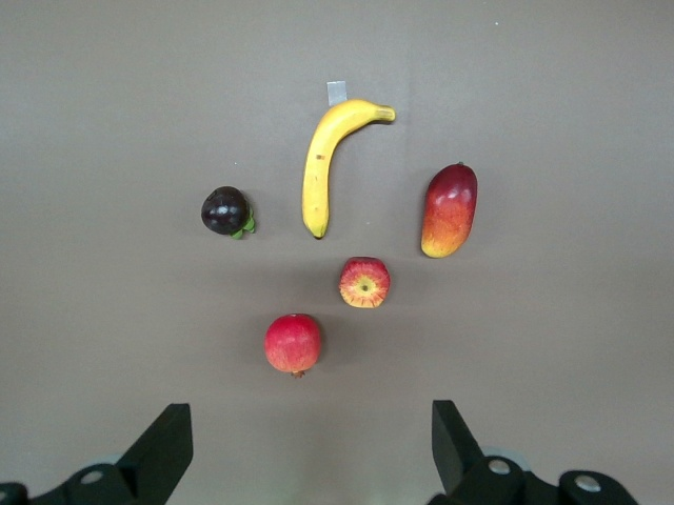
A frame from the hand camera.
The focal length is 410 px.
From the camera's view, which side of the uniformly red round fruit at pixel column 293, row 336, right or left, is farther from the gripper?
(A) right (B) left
(B) left
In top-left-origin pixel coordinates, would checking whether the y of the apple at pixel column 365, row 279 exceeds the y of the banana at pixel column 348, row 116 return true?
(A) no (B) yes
(B) yes
